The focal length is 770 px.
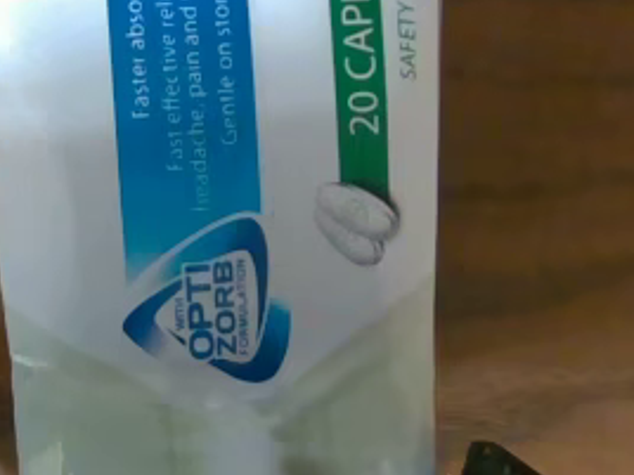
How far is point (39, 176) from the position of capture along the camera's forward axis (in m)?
0.072

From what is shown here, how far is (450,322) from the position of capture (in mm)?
119

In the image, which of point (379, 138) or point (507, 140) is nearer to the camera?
point (379, 138)

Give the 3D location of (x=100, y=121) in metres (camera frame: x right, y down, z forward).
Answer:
(-0.021, -0.011, 0.072)

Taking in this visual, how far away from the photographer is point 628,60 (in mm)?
119

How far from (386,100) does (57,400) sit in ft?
0.148

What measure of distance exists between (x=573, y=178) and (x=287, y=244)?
0.059 m

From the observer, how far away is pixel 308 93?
76mm

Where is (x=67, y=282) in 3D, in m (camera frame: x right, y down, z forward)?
(-0.025, 0.004, 0.073)

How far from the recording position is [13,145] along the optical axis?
0.071 metres

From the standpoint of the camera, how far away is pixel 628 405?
12.9cm

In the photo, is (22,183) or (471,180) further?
(471,180)

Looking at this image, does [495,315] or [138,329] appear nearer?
[138,329]

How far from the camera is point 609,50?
11.9 centimetres

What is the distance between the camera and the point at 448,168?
11.6 cm

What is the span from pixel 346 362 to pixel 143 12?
4.1 cm

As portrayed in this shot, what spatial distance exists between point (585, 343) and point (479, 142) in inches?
1.40

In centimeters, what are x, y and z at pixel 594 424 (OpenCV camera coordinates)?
(4.2, 2.9, 12.8)

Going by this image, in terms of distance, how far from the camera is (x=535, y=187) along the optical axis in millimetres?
119

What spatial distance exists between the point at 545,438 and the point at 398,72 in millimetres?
72
